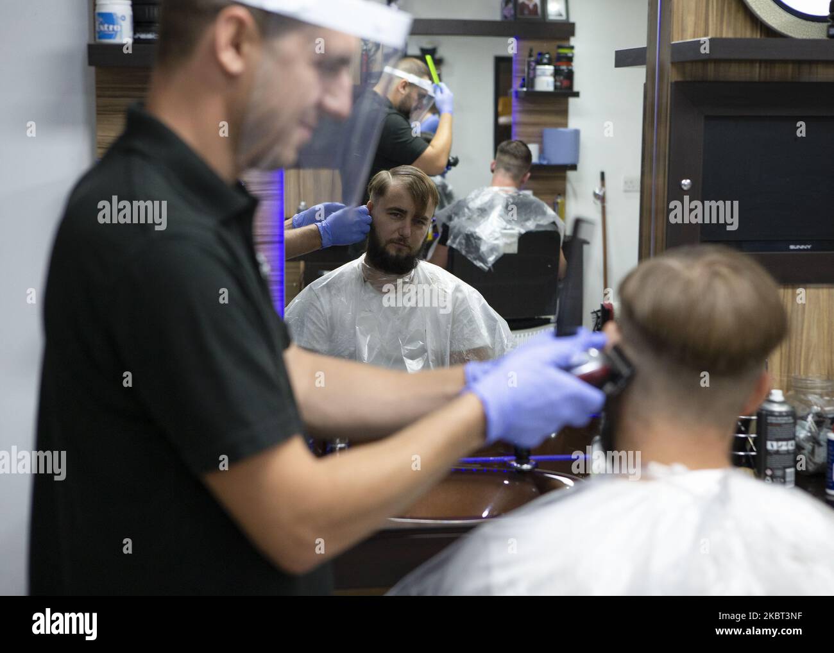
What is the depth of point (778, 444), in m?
1.98
